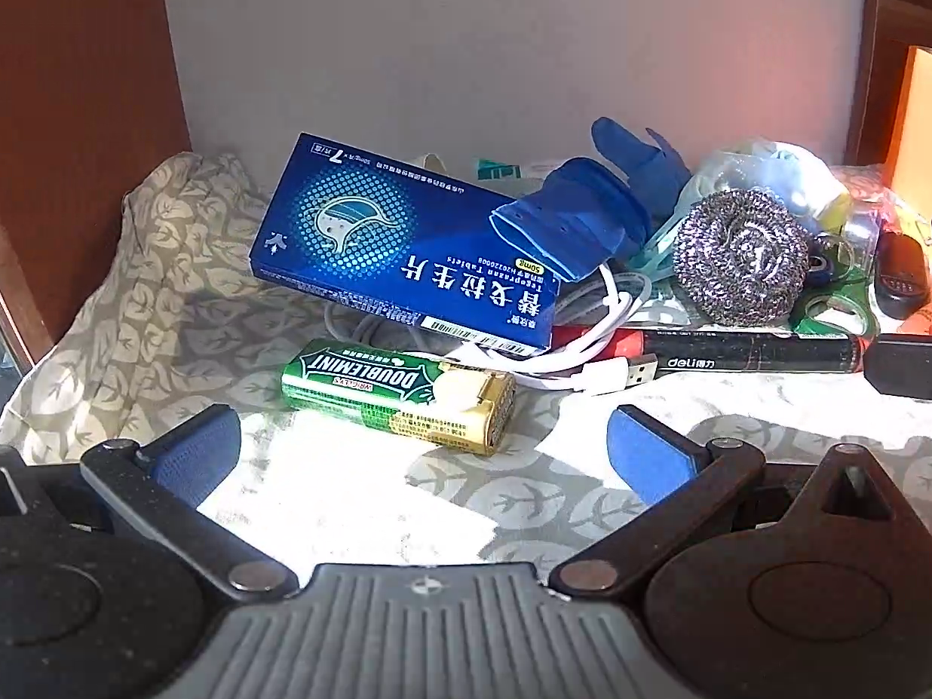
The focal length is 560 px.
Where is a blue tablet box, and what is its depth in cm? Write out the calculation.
Position in the image: (366, 231)
Edge pixels: (271, 203), (557, 289)
Span in the image = √((557 − 271)² + (289 − 203)²) = 299 px
Actual span ≈ 8.7 cm
Distance = focal length × actual span ÷ span in the image = 560 × 8.7 ÷ 299 = 16.3 cm
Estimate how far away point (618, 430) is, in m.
0.123
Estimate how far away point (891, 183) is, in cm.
29.5
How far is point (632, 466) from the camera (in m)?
0.116
